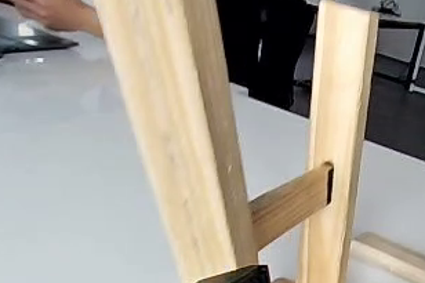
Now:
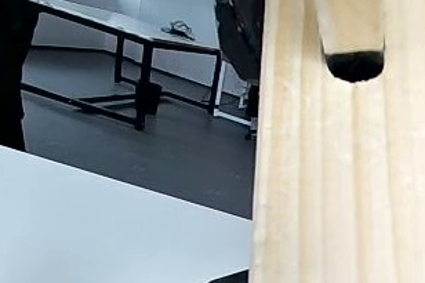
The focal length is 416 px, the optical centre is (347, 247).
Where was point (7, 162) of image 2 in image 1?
[299, 123]
